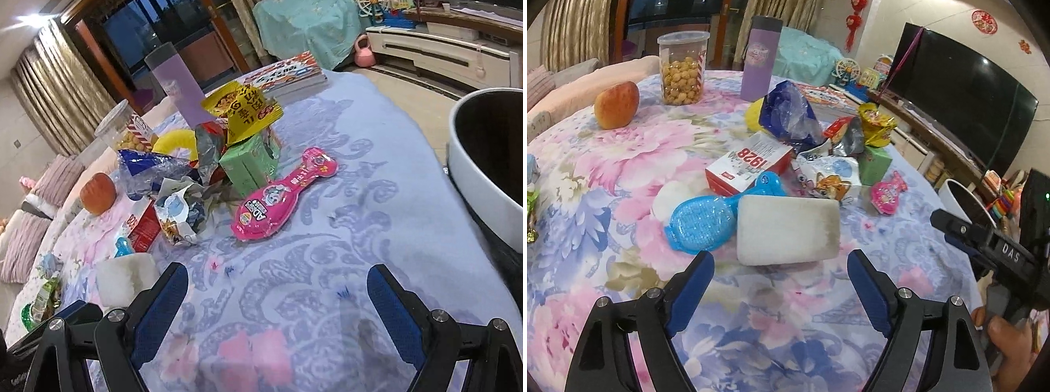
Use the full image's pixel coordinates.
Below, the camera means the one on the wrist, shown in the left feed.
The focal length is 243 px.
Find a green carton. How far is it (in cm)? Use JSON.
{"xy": [249, 163], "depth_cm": 21.0}
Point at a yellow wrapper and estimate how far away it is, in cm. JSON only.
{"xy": [242, 112], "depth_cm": 21.5}
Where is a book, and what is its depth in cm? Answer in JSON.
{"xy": [290, 73], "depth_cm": 40.2}
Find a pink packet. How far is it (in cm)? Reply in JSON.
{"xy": [281, 196], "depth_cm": 19.9}
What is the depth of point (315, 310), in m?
0.14
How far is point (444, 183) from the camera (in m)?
0.14
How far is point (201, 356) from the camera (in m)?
0.14
